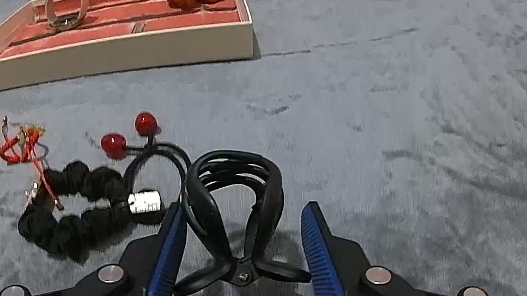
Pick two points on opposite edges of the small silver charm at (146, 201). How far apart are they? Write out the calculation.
True size ≈ 1.8 cm
Edges: (128, 204), (162, 200)
Size in pixels = √((162 - 128)² + (204 - 200)²) = 34 px
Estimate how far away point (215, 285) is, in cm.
14.0
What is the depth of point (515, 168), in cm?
17.3
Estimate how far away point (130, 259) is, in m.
0.083
